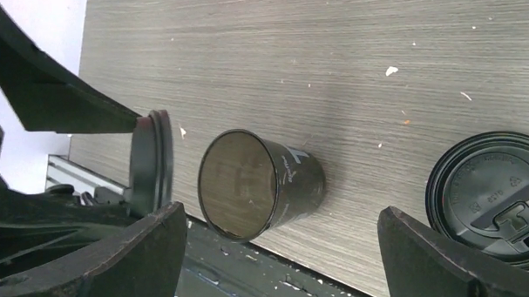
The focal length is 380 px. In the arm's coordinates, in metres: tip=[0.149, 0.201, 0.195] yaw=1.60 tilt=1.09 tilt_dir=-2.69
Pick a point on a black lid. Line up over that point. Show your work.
Black lid: pixel (505, 194)
Where the gripper would land: (432, 204)
Gap right in the picture ≈ 0.053 m
Gap up in the picture ≈ 0.007 m
Picture right, in the arm's axes = (cos(yaw), sin(yaw)) = (cos(1.60), sin(1.60)) = (-0.029, 1.000)
Picture up, in the arm's axes = (-sin(yaw), cos(yaw)) = (-1.000, -0.029)
Move = gap right × picture right + gap up × picture up = 0.053 × (-0.029, 1.000) + 0.007 × (-1.000, -0.029) = (-0.009, 0.053) m
Goal = tip + move = (0.149, 0.201) + (-0.009, 0.053) = (0.140, 0.254) m
Distance to move = √((-0.009)² + 0.053²) = 0.054 m
Already lined up (within 0.02 m)? 0.054 ≥ 0.02, so no
